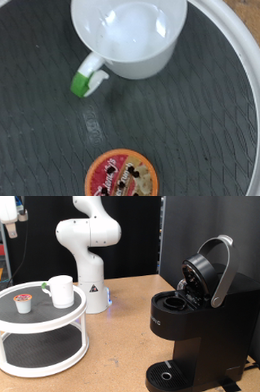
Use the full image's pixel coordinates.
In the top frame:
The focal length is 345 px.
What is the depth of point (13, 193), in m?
0.285
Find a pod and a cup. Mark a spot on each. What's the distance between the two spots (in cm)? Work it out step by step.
Pod: at (120, 189), depth ≈ 24.1 cm
Cup: at (128, 23), depth ≈ 29.1 cm
Difference across the image ≈ 12.7 cm
Depth difference = 29.1 - 24.1 = 5.0 cm
Straight-line distance = √(difference across the image² + depth difference²) = √(12.7² + 5.0²) = 13.6 cm
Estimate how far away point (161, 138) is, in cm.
28.6
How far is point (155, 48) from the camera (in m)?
0.279
